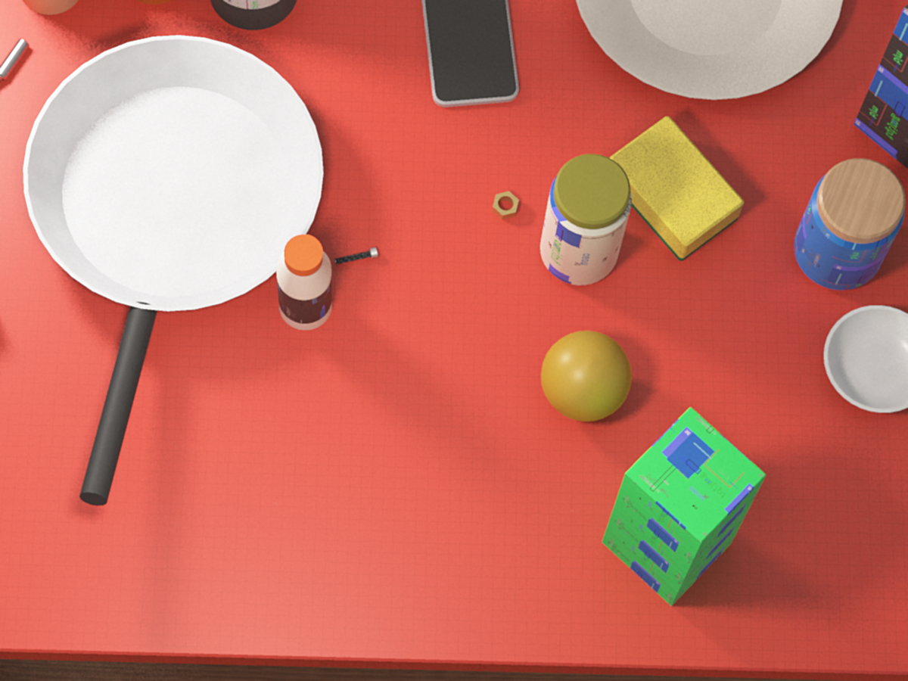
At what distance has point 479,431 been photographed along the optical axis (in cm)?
214.2

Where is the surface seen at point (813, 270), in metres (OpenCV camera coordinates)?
(0.291, -0.057, 2.172)

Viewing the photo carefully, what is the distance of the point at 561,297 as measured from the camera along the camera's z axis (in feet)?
7.16

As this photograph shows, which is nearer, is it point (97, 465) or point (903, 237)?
point (97, 465)

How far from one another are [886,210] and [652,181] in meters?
0.20

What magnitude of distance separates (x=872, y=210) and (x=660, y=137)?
0.645 ft

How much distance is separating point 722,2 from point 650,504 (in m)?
0.53

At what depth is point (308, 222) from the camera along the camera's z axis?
214.8 cm

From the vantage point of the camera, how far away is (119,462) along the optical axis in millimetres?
2122

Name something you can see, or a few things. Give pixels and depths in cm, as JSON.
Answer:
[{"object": "box", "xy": [681, 505], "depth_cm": 192.9}, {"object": "bottle", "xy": [304, 283], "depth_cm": 207.7}]

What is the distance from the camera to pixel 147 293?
2.17 metres

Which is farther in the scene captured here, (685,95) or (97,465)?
(685,95)

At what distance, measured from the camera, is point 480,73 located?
2.24 meters

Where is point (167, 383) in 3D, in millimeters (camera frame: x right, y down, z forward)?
(-229, 34, 2145)

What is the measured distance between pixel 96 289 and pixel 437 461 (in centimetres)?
30.2

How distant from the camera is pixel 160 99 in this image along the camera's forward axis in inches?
87.52

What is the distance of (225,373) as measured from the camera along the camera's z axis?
215.0 centimetres
